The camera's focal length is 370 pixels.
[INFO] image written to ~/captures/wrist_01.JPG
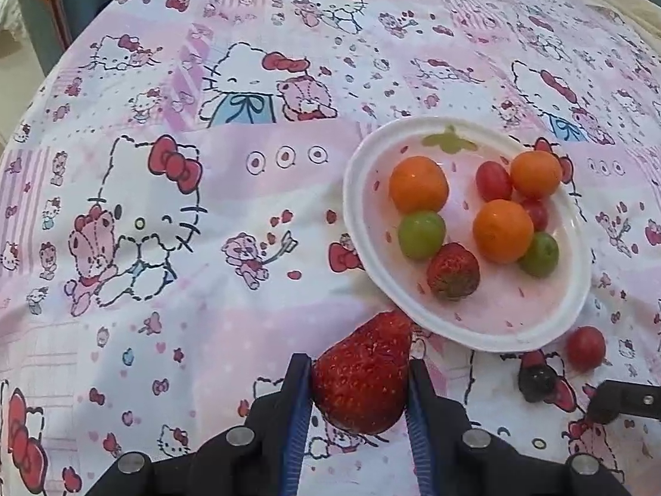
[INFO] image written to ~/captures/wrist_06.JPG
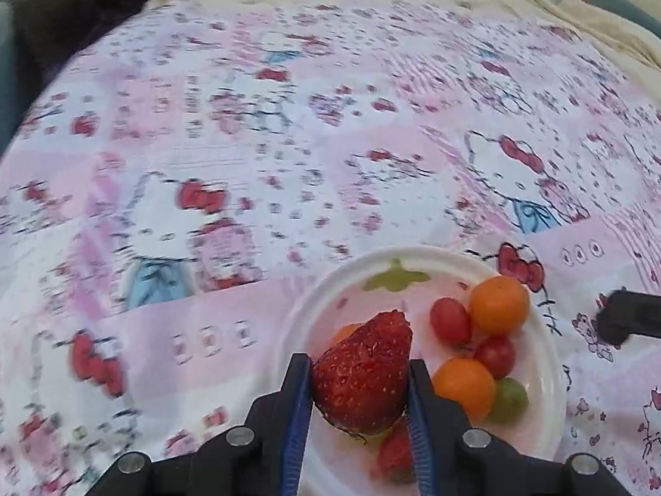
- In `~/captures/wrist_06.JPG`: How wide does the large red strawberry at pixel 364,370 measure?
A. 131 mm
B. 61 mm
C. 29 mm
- C.
